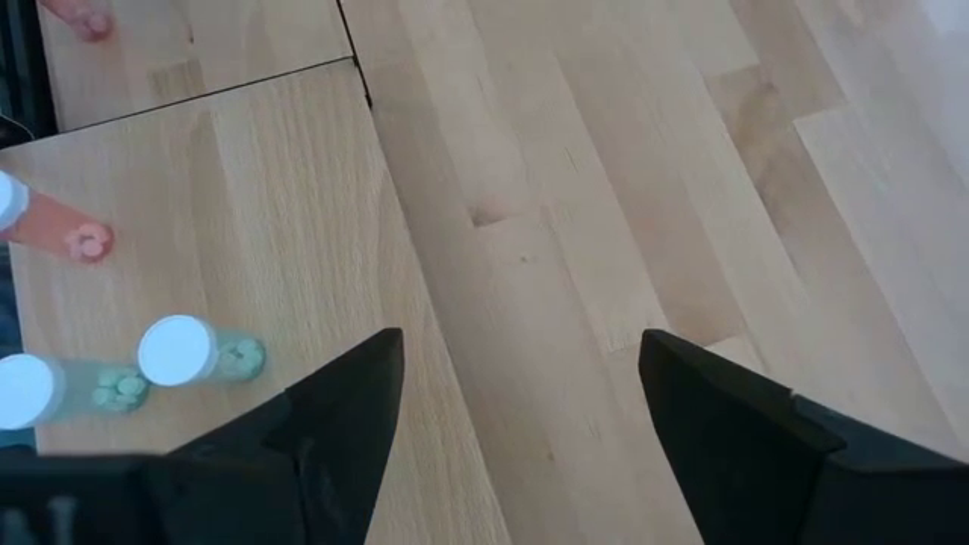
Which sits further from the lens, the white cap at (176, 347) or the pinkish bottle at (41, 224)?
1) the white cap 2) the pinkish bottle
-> 2
